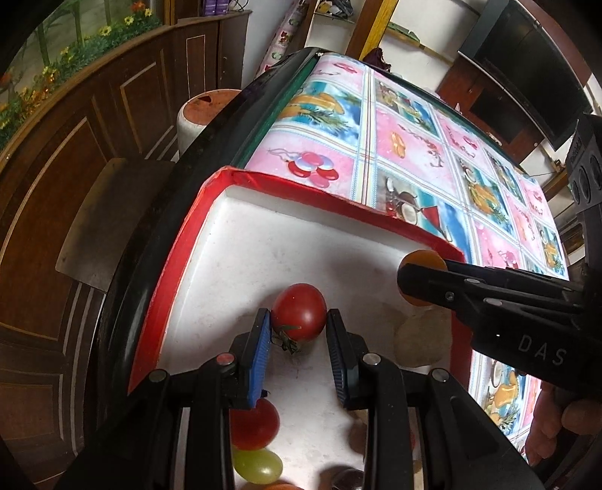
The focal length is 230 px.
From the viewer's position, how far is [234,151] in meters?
0.179

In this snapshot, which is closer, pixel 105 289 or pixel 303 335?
pixel 303 335

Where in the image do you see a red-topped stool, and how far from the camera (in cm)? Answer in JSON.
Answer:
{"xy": [205, 113], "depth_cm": 52.1}

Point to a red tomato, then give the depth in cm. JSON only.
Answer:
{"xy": [299, 317], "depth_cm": 10.6}

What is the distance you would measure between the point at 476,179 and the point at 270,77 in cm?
35.3

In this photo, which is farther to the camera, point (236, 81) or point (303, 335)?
point (236, 81)

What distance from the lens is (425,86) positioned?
1.012 m

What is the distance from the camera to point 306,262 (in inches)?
5.92

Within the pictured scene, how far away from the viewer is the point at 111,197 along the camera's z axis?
418mm

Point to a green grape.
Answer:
[258,466]

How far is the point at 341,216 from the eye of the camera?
155 mm

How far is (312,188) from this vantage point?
0.458ft

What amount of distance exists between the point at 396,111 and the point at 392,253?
26.2 centimetres

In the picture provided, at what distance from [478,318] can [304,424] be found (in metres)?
0.108

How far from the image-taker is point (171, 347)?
111 mm

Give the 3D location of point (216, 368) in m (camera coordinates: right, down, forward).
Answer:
(-0.029, 0.039, 0.071)

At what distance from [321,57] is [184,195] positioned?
0.391m

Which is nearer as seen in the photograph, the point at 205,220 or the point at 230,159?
the point at 205,220

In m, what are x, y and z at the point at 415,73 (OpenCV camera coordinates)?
(0.715, -1.110, 0.956)

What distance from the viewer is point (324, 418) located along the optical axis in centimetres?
11.2
